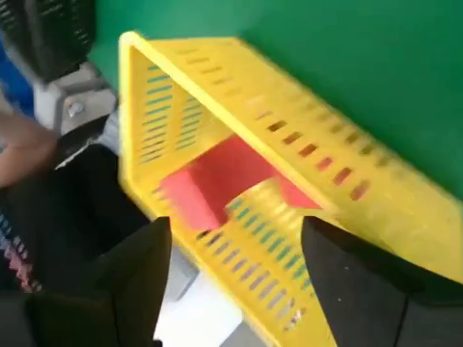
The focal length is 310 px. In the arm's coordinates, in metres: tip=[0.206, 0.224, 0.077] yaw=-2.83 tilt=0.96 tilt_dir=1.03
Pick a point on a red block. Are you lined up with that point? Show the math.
Red block: pixel (219, 183)
Where the gripper would land if it went straight down: (345, 131)
Offset right in the picture ≈ -0.030 m
Offset up in the picture ≈ -0.024 m
Picture right, in the arm's axes = (cos(yaw), sin(yaw)) = (cos(-2.83), sin(-2.83)) = (-0.952, -0.307)
Picture up, in the arm's axes = (-sin(yaw), cos(yaw)) = (0.307, -0.952)
Move = offset right * picture right + offset up * picture up = -0.030 * (-0.952, -0.307) + (-0.024) * (0.307, -0.952) = (0.021, 0.032) m
Target = tip + move = (0.206, 0.224) + (0.021, 0.032) = (0.227, 0.256) m
Distance to move = sqrt(0.021^2 + 0.032^2) = 0.038 m
Lined up (within 0.02 m)? 0.038 >= 0.02, so no
